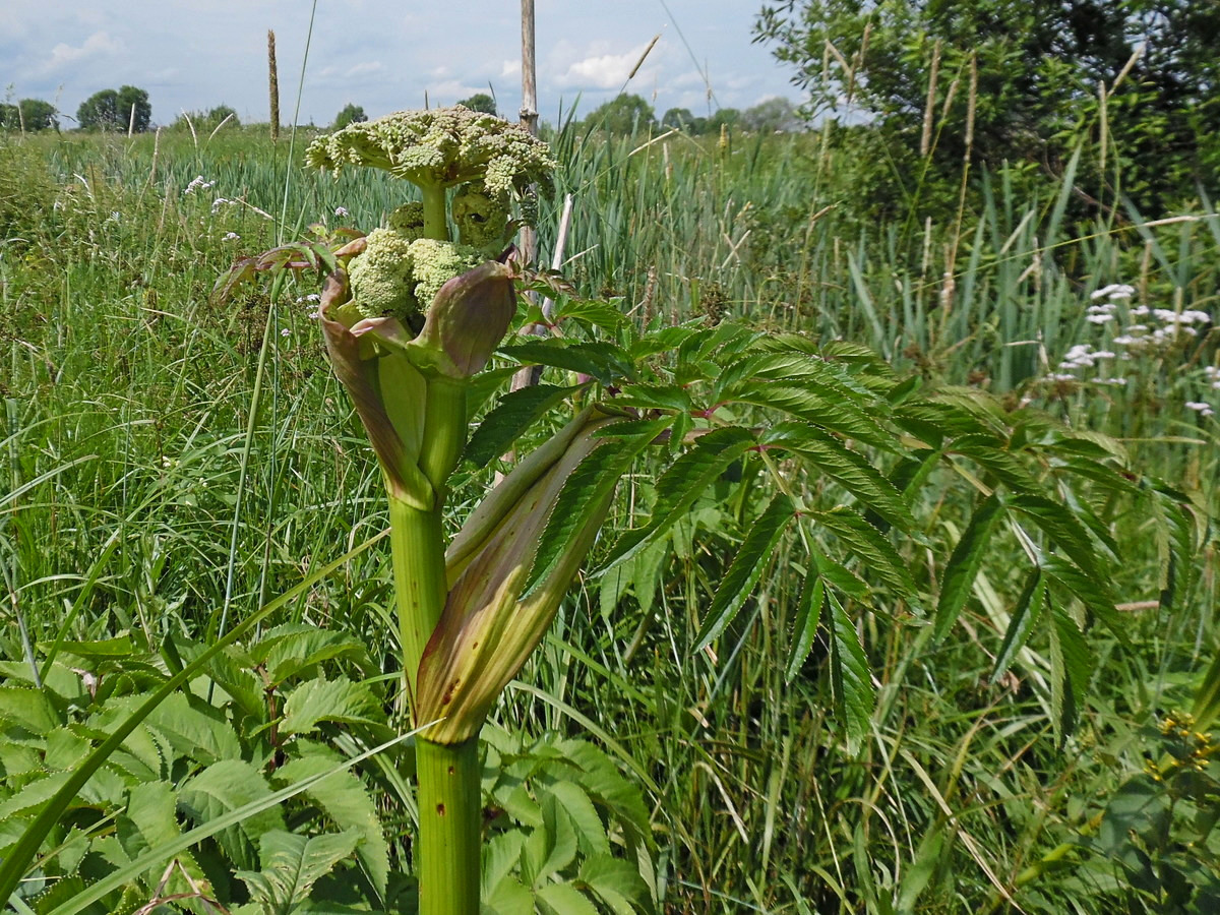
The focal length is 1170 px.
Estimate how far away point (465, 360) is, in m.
0.465
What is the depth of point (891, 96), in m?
1.799
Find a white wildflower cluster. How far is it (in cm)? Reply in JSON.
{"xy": [1161, 330], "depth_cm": 123.4}
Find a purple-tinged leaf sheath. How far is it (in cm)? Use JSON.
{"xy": [496, 605], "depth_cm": 48.9}
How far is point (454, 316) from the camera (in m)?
0.454
